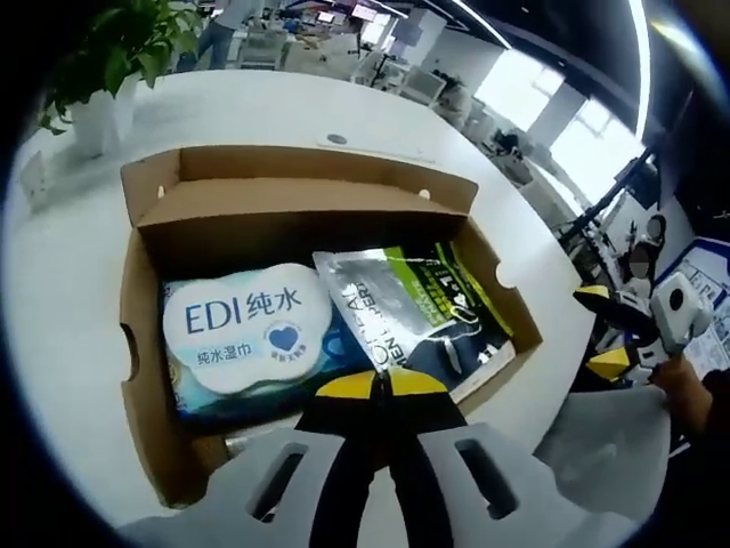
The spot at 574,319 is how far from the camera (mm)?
419 millimetres

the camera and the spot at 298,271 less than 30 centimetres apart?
Yes

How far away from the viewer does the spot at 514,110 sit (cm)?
357.0 centimetres

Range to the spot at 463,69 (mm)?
3939 millimetres

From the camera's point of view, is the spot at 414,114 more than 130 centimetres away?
No

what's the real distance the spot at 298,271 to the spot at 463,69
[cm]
624.7 centimetres

